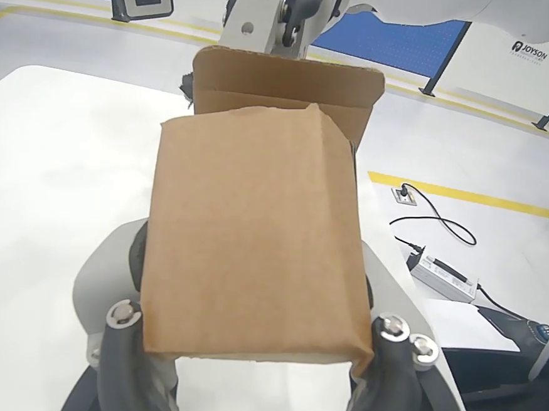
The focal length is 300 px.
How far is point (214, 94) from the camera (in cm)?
11.2
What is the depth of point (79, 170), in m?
0.346
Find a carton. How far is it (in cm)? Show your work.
Pixel: (255, 235)
Opposite edges: (152, 199), (357, 216)
Apparent size = sqrt((357 - 152)**2 + (216 - 199)**2) = 206 px
True size ~ 6.9 cm
Distance from the camera = focal length * true size / apparent size = 300 * 6.9 / 206 = 10.0 cm
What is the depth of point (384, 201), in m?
1.590
